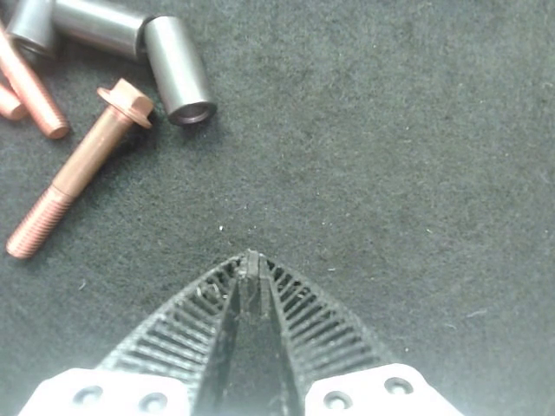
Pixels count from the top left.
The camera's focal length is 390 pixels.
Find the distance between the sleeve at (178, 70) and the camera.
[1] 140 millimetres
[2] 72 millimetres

1

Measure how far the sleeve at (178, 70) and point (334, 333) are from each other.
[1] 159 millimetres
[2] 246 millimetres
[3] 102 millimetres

3

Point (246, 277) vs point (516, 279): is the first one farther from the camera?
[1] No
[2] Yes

1

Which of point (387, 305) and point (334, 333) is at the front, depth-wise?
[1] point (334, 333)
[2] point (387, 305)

1

